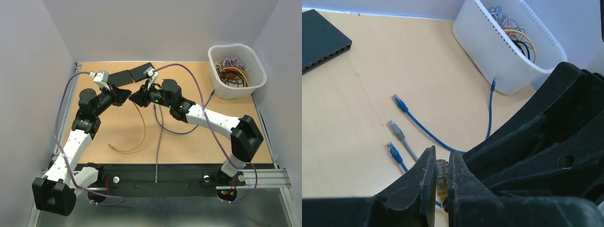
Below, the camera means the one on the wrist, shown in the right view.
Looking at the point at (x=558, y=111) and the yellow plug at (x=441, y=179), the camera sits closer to the yellow plug at (x=441, y=179).
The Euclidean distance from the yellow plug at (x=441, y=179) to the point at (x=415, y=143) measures 34.6 cm.
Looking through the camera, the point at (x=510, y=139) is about 16.3 cm away.
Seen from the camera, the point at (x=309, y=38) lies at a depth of 45.0 cm.
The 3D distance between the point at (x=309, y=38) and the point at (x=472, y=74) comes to 41.8 cm.
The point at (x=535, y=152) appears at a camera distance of 17.5 cm.
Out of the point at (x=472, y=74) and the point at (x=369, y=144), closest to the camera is the point at (x=369, y=144).
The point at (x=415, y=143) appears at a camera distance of 47.3 cm.
